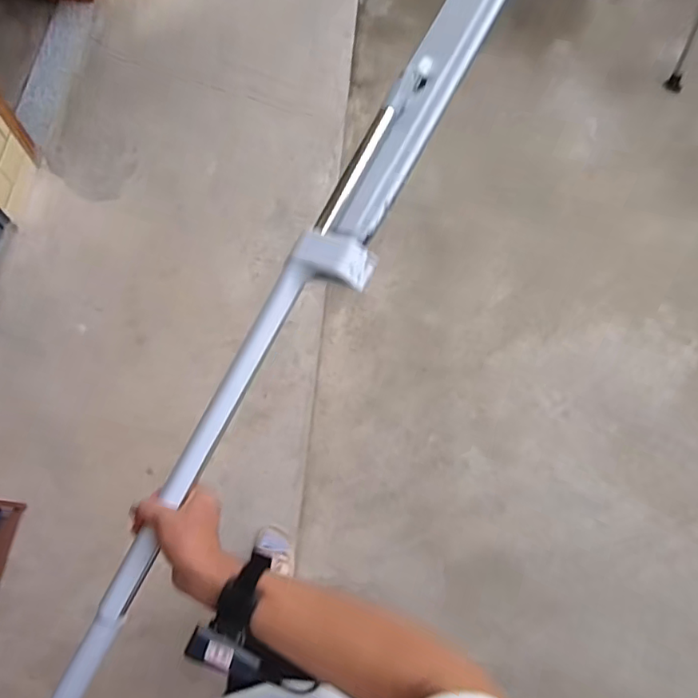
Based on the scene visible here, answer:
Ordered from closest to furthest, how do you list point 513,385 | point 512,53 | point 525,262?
point 513,385 → point 525,262 → point 512,53

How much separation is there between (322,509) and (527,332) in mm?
902

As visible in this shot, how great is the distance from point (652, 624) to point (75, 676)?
159.6cm

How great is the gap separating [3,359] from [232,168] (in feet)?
3.34

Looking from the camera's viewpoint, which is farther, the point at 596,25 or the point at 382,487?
the point at 596,25

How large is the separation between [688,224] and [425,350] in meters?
1.01

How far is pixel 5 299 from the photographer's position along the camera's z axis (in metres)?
1.56

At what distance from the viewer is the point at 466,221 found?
1933 millimetres

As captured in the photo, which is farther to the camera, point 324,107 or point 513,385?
point 324,107

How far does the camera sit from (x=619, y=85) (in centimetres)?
229.6

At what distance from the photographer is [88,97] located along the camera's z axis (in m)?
1.95

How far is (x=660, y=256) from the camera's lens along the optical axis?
1.97 meters

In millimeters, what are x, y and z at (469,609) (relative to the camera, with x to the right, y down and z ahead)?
(330, 734, 1569)

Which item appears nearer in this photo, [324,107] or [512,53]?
[324,107]

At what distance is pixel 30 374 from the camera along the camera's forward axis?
1576mm

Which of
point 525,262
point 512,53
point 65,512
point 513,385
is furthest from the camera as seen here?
point 512,53

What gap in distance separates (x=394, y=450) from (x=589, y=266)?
0.99 m

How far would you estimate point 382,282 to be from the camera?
182.3 centimetres

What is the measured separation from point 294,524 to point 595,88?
83.21 inches

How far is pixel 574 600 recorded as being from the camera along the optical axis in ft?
5.29

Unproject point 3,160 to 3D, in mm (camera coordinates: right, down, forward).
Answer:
(-1150, -627, 1620)

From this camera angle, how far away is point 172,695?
4.453ft

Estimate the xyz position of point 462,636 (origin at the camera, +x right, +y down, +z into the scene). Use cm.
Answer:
(30.3, 79.9, 154.6)
